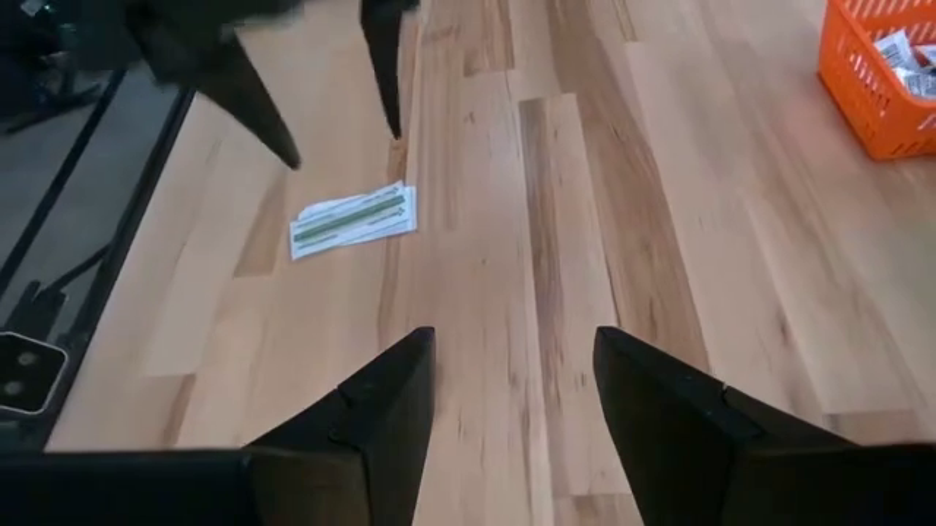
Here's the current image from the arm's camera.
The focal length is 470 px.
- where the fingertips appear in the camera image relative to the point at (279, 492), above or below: Above
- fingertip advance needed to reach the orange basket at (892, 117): 17 centimetres
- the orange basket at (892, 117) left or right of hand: Right
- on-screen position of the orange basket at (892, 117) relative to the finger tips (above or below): Above
